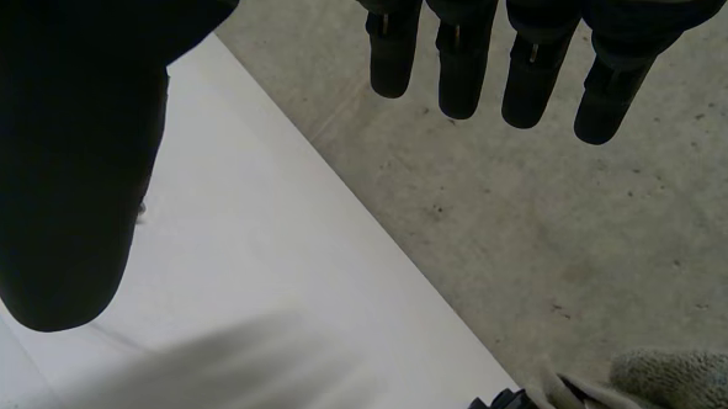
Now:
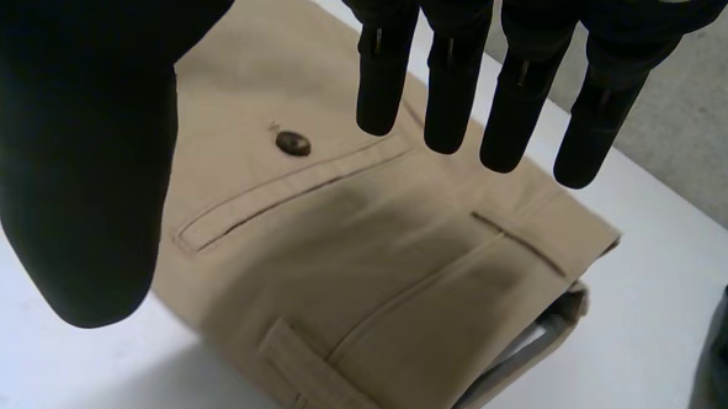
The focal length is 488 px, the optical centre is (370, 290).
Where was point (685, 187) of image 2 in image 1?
[467, 312]
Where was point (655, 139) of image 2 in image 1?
[449, 265]
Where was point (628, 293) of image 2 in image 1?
[377, 391]
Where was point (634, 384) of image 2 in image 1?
out of view
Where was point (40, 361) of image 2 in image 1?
out of view
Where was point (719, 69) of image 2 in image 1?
[499, 220]
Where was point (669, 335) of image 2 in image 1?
out of view
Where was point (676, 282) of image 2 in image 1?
[429, 390]
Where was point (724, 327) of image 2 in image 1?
out of view
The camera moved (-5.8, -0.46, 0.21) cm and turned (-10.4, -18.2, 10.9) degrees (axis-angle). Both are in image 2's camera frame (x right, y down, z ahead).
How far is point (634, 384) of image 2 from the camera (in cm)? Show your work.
Match in image 1: out of view, so can't triangulate
Depth ≈ 26.8 cm
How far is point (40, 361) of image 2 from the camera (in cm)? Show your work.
Match in image 1: out of view, so can't triangulate
Depth ≈ 14.9 cm
